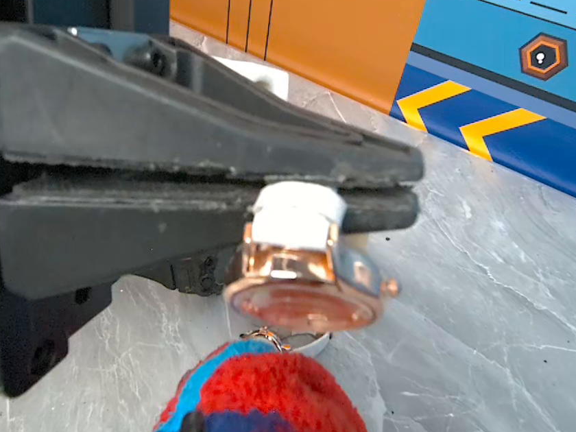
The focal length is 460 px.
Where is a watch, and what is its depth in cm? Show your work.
Location: (306, 283)
Edge pixels: (243, 236), (396, 295)
Apparent size = sqrt((396 - 243)^2 + (295 - 236)^2) = 164 px
Physical size ≈ 3.0 cm
Distance = focal length * physical size / apparent size = 460 * 3.0 / 164 = 8.4 cm
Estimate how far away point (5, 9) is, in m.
0.100
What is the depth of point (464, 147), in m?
0.577
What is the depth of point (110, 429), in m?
0.280
